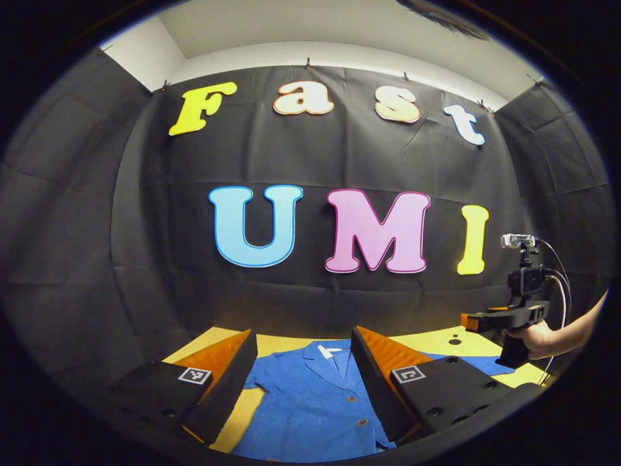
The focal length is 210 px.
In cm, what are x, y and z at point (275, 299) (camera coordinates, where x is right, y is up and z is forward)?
(-12.2, -26.4, 69.2)

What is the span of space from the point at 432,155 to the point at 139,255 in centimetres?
118.8

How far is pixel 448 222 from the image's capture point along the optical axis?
2.107ft

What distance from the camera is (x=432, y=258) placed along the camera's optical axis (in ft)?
2.15

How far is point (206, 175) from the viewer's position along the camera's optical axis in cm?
66.9

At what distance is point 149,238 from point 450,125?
133.0cm

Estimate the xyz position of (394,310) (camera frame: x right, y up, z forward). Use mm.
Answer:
(310, -320, 677)

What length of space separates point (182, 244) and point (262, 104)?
2.213 feet

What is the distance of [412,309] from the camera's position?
0.67 meters

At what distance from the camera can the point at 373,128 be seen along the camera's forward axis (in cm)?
63.3

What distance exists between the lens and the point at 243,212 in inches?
26.42

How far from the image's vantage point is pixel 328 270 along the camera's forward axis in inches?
26.67

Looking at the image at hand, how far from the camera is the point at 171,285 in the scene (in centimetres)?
69.9

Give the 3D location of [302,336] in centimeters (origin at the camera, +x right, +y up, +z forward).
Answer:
(-2.8, -44.0, 70.6)

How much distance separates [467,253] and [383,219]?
0.40 m

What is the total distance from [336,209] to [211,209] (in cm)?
43.0

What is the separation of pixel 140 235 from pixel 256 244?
0.50 meters

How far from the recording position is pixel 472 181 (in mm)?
622
